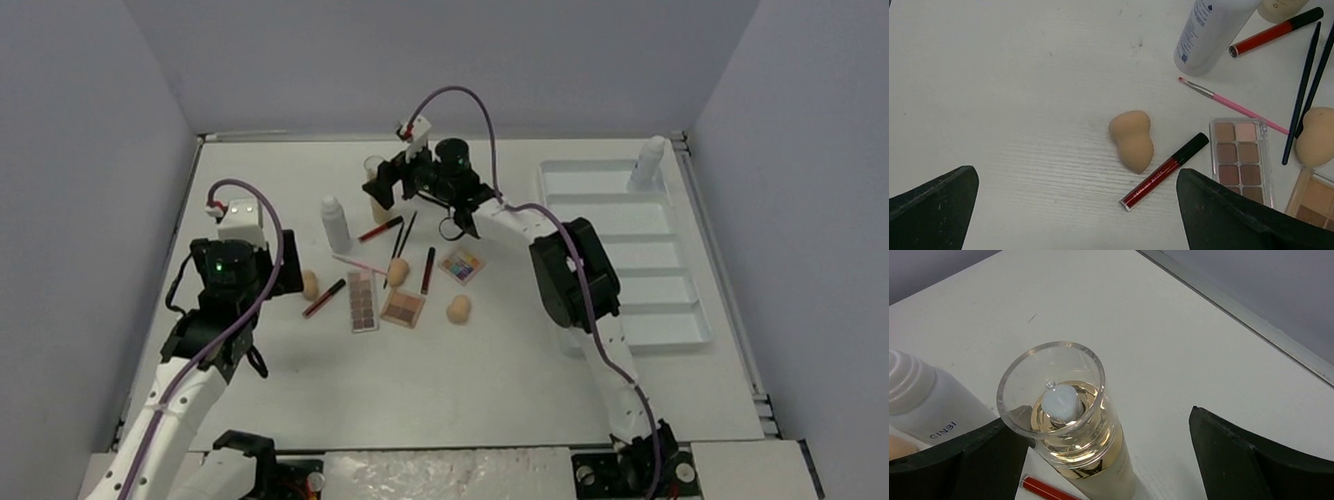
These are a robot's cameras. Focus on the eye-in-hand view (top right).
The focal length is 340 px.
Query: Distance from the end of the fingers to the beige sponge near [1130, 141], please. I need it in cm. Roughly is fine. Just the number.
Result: 16
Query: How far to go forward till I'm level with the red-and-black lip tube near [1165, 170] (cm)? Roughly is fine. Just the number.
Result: 9
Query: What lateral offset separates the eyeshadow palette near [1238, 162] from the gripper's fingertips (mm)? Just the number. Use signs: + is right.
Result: 146
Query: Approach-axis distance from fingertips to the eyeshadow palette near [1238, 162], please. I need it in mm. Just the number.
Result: 105
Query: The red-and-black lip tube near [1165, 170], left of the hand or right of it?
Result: right
